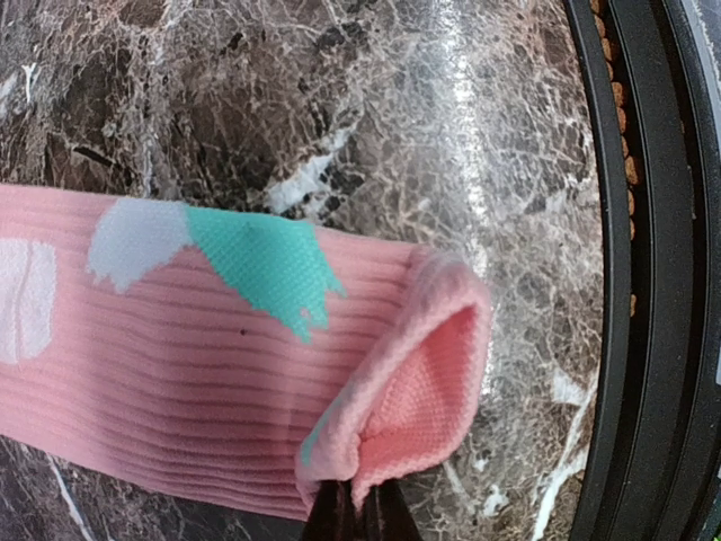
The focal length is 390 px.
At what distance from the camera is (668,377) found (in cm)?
9.5

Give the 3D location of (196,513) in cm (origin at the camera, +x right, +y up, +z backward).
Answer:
(-5.0, -7.9, -10.2)

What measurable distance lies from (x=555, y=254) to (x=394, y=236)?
44mm

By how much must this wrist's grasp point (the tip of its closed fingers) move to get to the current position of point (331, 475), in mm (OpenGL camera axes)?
(-7, 9, 14)

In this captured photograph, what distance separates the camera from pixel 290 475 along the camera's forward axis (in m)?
0.09

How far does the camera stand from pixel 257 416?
0.303ft

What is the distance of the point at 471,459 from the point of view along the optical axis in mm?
98

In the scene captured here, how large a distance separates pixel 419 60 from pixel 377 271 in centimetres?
5.6

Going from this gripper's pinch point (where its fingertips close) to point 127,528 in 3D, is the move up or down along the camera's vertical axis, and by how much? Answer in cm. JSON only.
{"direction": "down", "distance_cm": 4.0}

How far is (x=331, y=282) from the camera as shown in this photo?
3.47 inches

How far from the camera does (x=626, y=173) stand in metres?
0.09

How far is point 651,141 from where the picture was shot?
3.50 inches

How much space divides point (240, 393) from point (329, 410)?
2.4cm

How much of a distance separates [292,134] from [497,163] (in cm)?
5.2

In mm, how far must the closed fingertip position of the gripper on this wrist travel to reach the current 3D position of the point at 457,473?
29

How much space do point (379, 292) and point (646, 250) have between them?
83 mm

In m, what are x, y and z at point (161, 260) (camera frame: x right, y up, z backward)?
(-0.047, 0.003, -0.089)

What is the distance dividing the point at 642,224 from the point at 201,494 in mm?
155

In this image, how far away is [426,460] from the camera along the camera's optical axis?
7.7 cm

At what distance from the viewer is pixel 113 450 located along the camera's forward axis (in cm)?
9.5

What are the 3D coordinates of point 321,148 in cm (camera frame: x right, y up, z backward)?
(-0.7, 3.0, -9.2)

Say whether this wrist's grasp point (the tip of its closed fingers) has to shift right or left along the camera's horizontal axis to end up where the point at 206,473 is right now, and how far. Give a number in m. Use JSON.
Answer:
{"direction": "left", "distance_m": 0.043}
